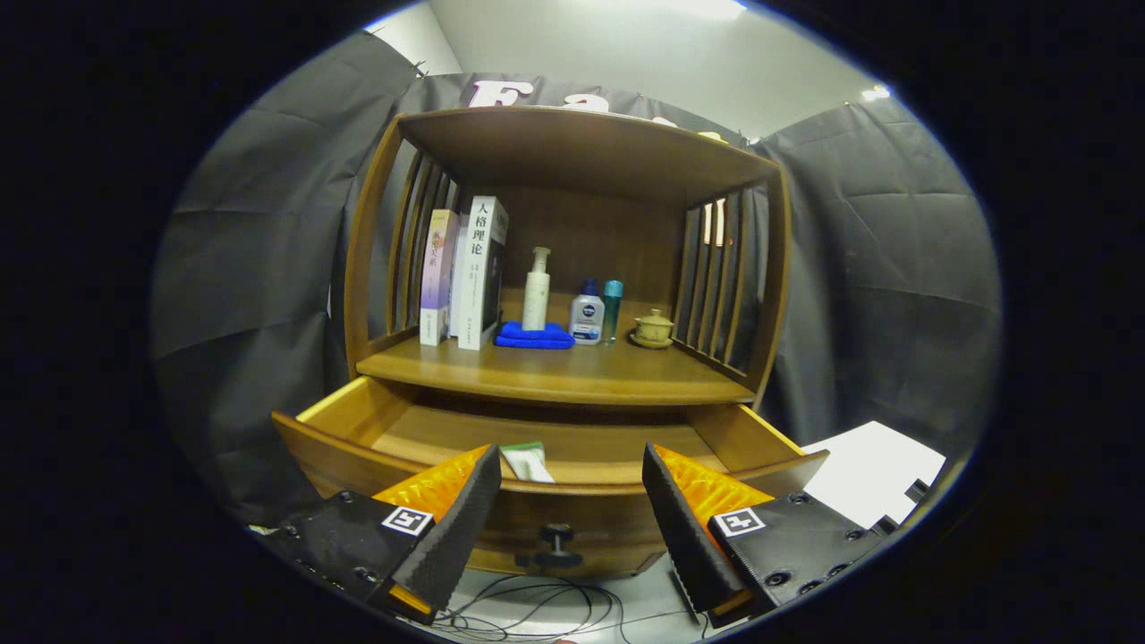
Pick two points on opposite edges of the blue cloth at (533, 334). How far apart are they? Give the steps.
Physical size ~ 12.5 cm
Edges: (498, 333), (573, 337)
Apparent size = sqrt((573 - 498)**2 + (337 - 333)**2) = 75 px
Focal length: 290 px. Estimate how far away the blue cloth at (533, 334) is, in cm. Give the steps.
Depth = focal length * physical size / apparent size = 290 * 12.5 / 75 = 48.3 cm
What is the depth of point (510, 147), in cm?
37.0
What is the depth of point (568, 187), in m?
0.556
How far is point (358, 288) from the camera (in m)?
0.274
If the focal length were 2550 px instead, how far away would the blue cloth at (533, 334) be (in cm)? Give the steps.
Depth = focal length * physical size / apparent size = 2550 * 12.5 / 75 = 425.0 cm
